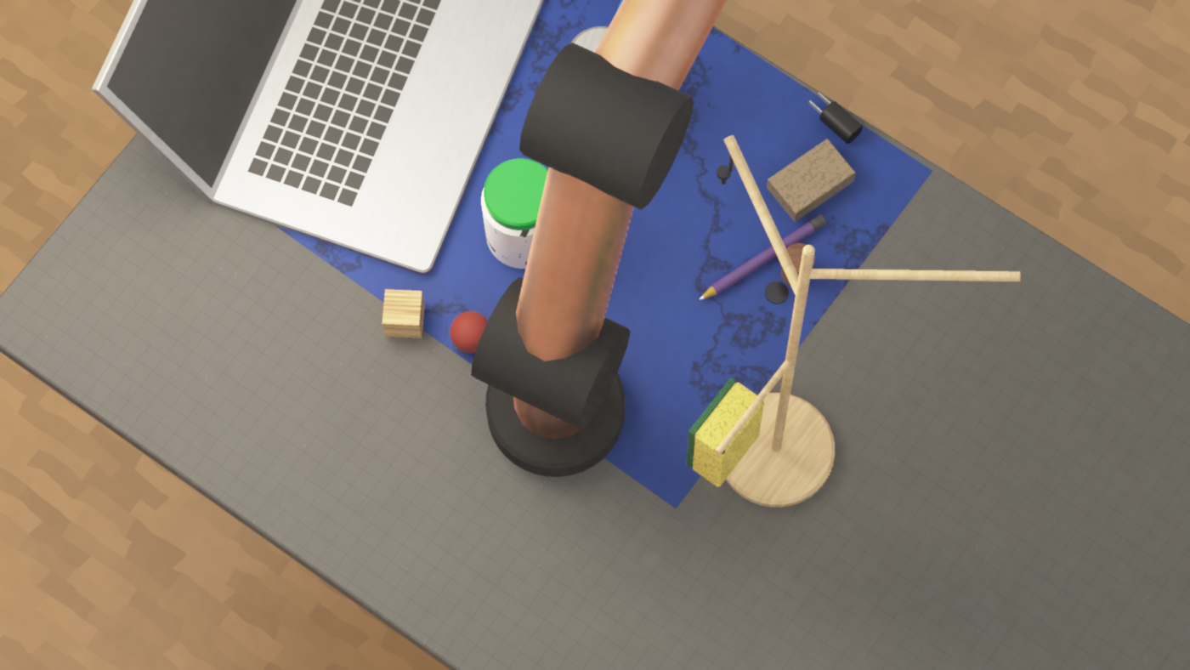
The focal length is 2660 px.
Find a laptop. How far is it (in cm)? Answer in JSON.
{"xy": [323, 108], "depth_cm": 263.6}
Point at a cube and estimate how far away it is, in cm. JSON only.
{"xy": [403, 314], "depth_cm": 253.6}
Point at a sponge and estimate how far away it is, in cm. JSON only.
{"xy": [719, 428], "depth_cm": 225.5}
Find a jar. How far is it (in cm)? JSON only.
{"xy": [512, 209], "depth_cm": 249.1}
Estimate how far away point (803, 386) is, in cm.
254.4
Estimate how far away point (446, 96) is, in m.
2.640
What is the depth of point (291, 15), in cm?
266.7
